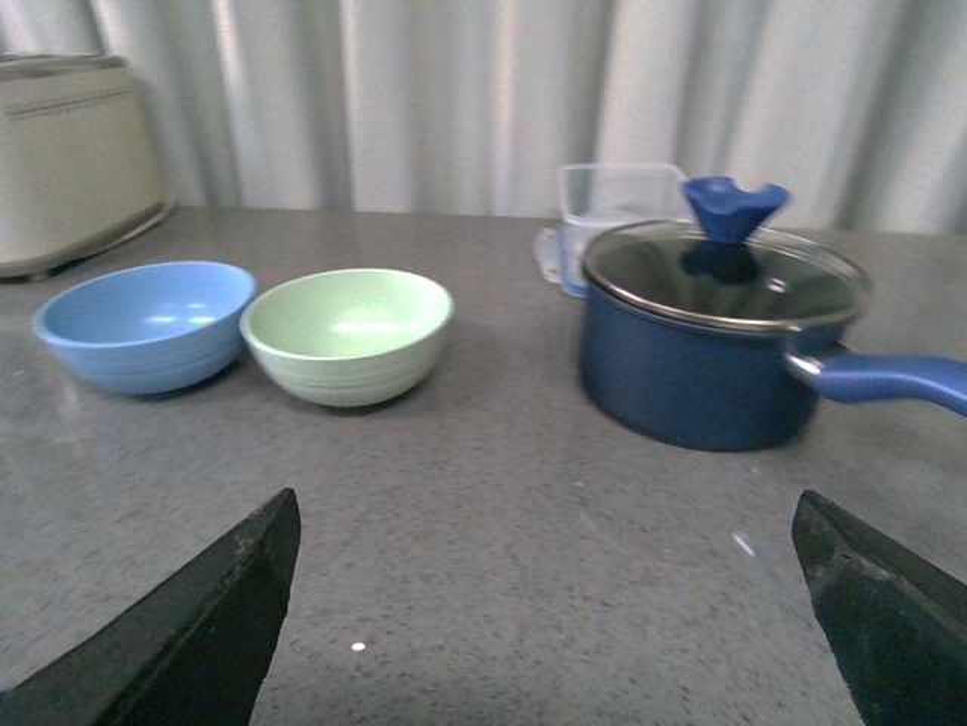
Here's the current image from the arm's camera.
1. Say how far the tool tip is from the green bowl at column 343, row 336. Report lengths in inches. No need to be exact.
~15 in
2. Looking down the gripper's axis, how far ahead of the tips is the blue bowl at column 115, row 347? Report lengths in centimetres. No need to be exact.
~23 cm
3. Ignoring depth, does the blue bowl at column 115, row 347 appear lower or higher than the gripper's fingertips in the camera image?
higher
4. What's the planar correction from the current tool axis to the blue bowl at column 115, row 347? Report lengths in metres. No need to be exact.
left 0.23 m, down 0.09 m
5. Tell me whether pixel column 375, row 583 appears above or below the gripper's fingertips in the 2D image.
below
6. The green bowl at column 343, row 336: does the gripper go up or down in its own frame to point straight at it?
down
